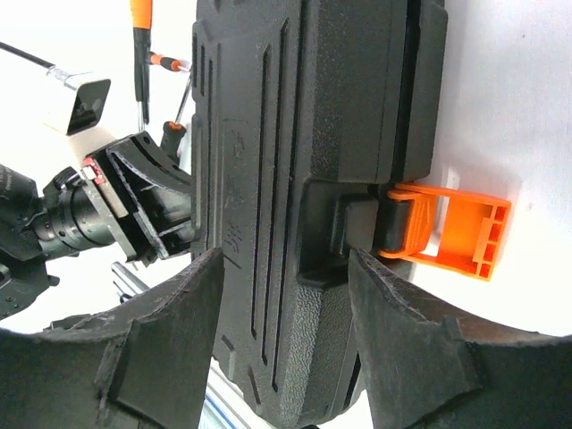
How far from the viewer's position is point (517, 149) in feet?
0.460

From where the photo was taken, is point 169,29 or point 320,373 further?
point 169,29

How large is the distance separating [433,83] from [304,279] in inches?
4.04

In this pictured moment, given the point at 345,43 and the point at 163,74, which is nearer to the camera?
the point at 345,43

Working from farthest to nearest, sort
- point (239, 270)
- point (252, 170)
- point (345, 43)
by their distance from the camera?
1. point (239, 270)
2. point (252, 170)
3. point (345, 43)

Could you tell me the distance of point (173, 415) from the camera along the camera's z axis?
84 millimetres

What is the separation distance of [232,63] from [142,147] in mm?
131

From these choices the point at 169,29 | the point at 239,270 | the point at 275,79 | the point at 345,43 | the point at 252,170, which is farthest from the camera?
the point at 169,29

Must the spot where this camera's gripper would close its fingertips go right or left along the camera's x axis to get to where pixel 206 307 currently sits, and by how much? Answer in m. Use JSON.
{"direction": "left", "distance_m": 0.026}

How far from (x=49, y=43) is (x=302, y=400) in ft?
2.744

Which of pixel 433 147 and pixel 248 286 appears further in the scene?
pixel 248 286

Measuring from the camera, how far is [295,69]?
0.138m

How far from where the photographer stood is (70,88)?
0.228m

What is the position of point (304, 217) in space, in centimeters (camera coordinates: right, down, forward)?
(0.6, 0.1, 14.4)

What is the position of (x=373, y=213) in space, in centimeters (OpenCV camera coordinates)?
(3.7, -0.1, 15.3)

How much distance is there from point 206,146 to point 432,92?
13.2 centimetres

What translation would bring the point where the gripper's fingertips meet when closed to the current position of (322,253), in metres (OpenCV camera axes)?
(0.016, 0.000, 0.002)

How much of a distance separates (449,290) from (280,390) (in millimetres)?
97

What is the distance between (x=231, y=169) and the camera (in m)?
0.195

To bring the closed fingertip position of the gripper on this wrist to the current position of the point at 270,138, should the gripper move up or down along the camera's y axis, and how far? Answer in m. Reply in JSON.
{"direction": "up", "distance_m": 0.051}

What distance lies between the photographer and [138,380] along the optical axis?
63 mm

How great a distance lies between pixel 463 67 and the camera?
0.153 meters

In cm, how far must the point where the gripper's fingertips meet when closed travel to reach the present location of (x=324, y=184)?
3.4

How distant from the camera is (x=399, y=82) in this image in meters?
0.141

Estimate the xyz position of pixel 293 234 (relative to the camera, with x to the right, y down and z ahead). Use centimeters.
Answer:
(0.2, 0.9, 14.9)

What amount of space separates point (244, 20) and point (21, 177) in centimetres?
22.0

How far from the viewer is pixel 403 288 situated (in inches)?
3.85
